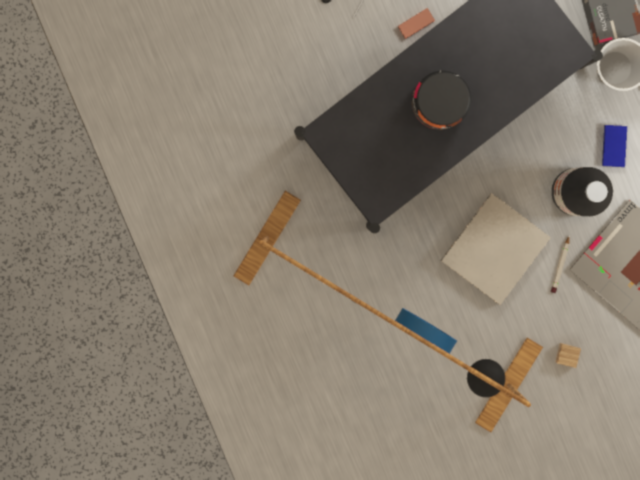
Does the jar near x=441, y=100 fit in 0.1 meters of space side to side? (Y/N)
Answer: Y
